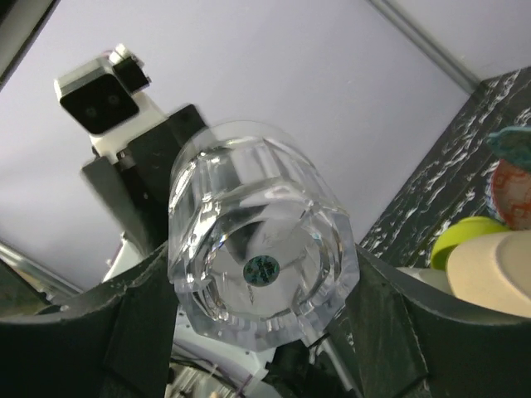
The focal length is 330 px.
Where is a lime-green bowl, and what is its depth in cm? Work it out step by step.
Location: (469, 228)
Endpoints: (431, 258), (494, 219)
Apparent size = sqrt((494 - 431)**2 + (258 - 219)**2) = 74 px
Real size ~ 8.7 cm
Distance = focal length * real size / apparent size = 330 * 8.7 / 74 = 38.8 cm
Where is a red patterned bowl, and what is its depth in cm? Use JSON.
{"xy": [511, 182], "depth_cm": 40.5}
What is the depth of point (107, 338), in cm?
4.6
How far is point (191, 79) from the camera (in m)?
0.776
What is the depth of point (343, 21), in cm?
79.0
